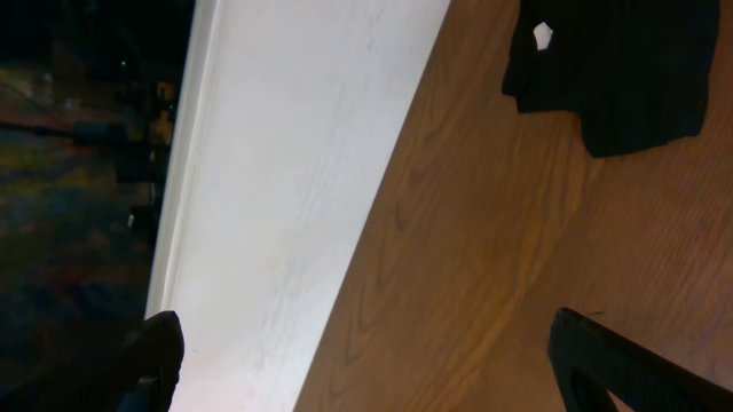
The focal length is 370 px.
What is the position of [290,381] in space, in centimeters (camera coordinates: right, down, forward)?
(-17.9, 43.7, 91.2)

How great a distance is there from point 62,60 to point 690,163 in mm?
2589

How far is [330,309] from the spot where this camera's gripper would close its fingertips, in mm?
798

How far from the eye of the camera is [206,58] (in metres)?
0.489

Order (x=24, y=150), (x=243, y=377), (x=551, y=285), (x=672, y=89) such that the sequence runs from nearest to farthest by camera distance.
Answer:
(x=672, y=89)
(x=551, y=285)
(x=243, y=377)
(x=24, y=150)

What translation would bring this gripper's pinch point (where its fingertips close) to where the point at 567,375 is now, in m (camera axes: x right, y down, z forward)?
(0.047, 0.005, -0.010)

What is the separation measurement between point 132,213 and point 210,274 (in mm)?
2174

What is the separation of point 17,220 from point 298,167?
2.406m

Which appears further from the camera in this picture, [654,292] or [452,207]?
[452,207]

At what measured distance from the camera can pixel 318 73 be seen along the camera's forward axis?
1.887 ft

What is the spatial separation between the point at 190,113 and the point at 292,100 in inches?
5.81

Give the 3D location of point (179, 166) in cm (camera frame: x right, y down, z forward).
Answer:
(-27.2, -5.6, 54.8)

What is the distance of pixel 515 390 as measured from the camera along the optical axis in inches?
20.21

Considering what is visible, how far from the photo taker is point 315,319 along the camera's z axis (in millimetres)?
851

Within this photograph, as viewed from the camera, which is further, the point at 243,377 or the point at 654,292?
the point at 243,377

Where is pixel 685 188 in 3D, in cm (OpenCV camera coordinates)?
(33.4, -1.7, 38.1)

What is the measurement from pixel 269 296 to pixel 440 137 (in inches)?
17.66

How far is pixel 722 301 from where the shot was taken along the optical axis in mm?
357

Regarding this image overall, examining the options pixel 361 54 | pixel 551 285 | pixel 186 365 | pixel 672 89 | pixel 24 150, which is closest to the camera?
pixel 672 89

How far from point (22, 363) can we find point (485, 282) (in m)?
2.926

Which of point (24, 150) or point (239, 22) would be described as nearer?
point (239, 22)

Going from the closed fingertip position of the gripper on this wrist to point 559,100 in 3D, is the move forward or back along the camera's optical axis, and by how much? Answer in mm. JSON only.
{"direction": "forward", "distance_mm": 335}

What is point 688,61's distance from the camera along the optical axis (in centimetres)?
36.3

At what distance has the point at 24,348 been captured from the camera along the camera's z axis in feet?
7.492

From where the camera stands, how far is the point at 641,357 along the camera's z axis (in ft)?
0.222

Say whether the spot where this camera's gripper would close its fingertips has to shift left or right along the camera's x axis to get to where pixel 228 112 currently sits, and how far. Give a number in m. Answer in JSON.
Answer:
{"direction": "left", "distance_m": 0.193}

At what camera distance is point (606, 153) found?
16.68 inches
